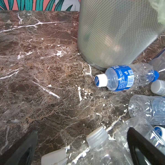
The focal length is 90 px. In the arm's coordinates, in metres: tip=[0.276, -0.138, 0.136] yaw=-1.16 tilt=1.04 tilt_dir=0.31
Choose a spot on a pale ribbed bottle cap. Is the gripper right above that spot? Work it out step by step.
Pale ribbed bottle cap: pixel (96, 137)
Going straight down, the gripper lands at: (70, 138)
Gap right in the image ≈ 0.041 m
Gap up in the image ≈ -0.001 m
Image right, in the arm's axes = (cos(yaw), sin(yaw)) = (cos(-1.16), sin(-1.16)) = (0.399, -0.917)
Image up, in the arm's axes = (-sin(yaw), cos(yaw)) = (0.917, 0.399)
Move = gap right × image right + gap up × image up = 0.041 × (0.399, -0.917) + (-0.001) × (0.917, 0.399) = (0.015, -0.038) m
New position = tip + move = (0.276, -0.138) + (0.015, -0.038) = (0.291, -0.176) m
Length of the move = √(0.015² + (-0.038)²) = 0.041 m
Lined up (within 0.02 m)? 0.041 ≥ 0.02, so no
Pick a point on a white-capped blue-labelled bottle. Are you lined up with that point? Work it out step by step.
White-capped blue-labelled bottle: pixel (120, 77)
Going straight down, the gripper lands at: (70, 138)
Gap right in the image ≈ 0.108 m
Gap up in the image ≈ 0.115 m
Image right, in the arm's axes = (cos(yaw), sin(yaw)) = (cos(-1.16), sin(-1.16)) = (0.399, -0.917)
Image up, in the arm's axes = (-sin(yaw), cos(yaw)) = (0.917, 0.399)
Move = gap right × image right + gap up × image up = 0.108 × (0.399, -0.917) + 0.115 × (0.917, 0.399) = (0.149, -0.053) m
New position = tip + move = (0.276, -0.138) + (0.149, -0.053) = (0.425, -0.191) m
Length of the move = √(0.149² + (-0.053)²) = 0.158 m
Lined up (within 0.02 m)? 0.158 ≥ 0.02, so no
